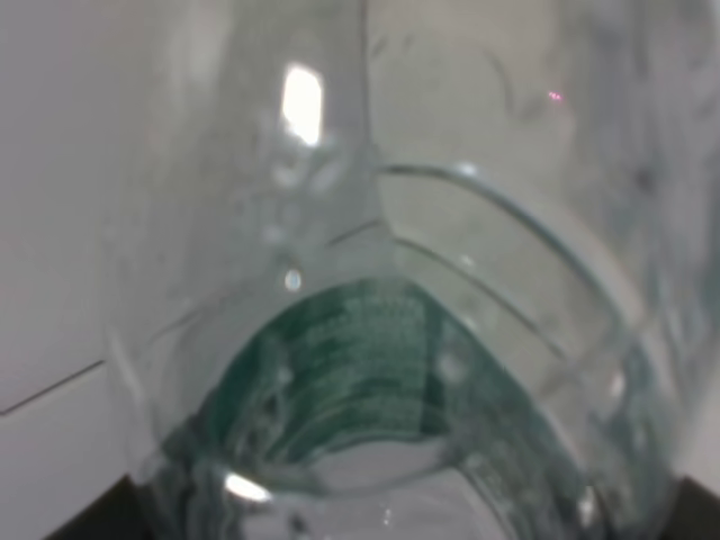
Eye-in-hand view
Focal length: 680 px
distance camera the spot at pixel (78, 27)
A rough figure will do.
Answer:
~0.32 m
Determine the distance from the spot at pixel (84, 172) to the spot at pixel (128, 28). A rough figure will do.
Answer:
~0.07 m
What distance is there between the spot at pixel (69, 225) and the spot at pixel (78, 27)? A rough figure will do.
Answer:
~0.10 m
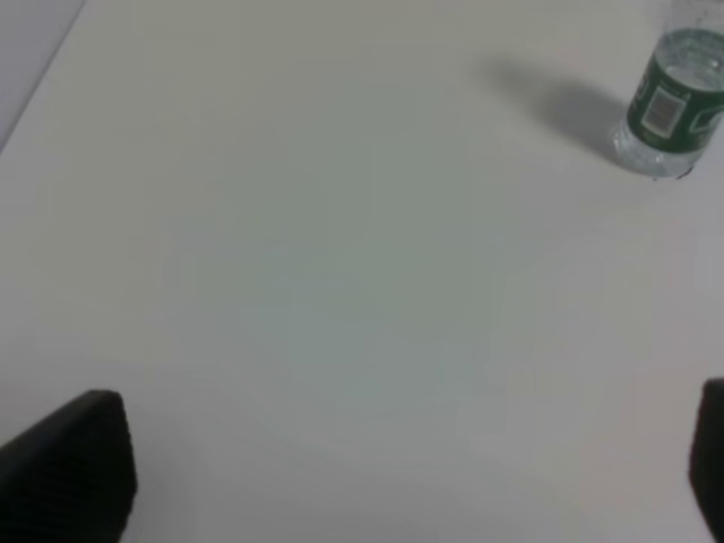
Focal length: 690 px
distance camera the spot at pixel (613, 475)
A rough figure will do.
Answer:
~0.35 m
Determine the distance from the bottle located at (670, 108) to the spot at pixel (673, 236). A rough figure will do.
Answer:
~0.08 m
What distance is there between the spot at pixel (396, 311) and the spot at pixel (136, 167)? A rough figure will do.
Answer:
~0.22 m
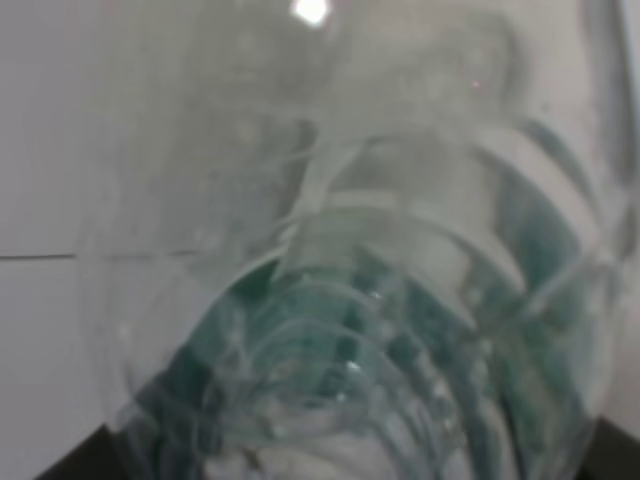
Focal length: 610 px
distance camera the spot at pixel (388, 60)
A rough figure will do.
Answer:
~0.31 m
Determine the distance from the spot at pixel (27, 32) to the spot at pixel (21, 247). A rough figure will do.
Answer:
~0.12 m
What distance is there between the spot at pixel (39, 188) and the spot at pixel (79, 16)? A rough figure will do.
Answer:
~0.10 m
